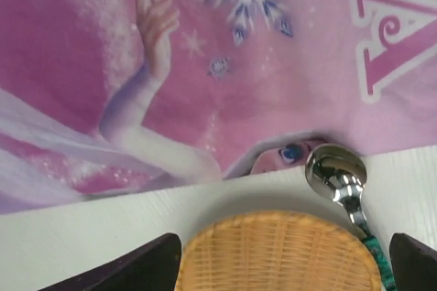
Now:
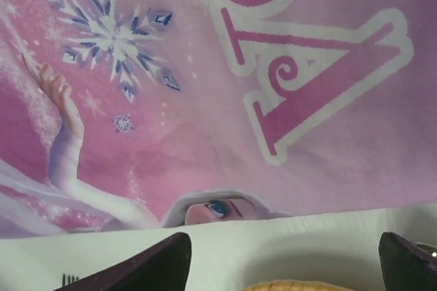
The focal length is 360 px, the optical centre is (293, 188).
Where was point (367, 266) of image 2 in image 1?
[294, 194]
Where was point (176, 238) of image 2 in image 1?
on the gripper
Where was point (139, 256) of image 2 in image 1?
on the gripper
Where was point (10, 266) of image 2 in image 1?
out of view
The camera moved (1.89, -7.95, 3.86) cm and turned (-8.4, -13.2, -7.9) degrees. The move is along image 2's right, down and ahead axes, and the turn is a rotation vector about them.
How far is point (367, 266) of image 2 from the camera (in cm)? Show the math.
Same point in image 1: (294, 194)
Lens distortion: small
Without the rotation = (294, 194) rotated by (8.4, 13.2, 7.9) degrees = (382, 146)
Disparity in y = 146 − 266 = -120 px
Pixels from centre = 146 − 188 = -42 px
Depth = (focal length × move down − pixels from centre × move ahead) ÷ disparity = (360 × (-7.95) − (-42) × 3.86) ÷ (-120) = (-2862 − (-162.12)) ÷ (-120) = -2699.88 ÷ (-120) = 22.5 cm
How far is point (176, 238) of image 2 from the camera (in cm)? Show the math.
Same point in image 1: it moves with the camera, so can't triangulate
Depth by eye ≈ 13.2 cm
